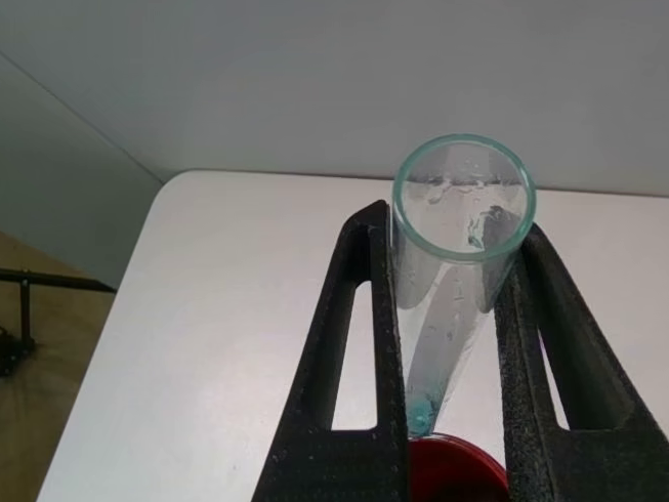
Say the depth of the point at column 16, row 410. Use cm. Return JSON.
=> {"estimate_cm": 148.3}
the depth at the point at column 209, row 272, in cm? Return JSON.
=> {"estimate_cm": 44.0}
which one closer to camera, the point at column 69, row 268 or the point at column 128, row 221? Return JSON.
=> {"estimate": "point at column 128, row 221"}
Q: distance between the point at column 400, row 153 and the point at column 27, row 98, in cm? Return JSON.
=> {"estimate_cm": 24.5}
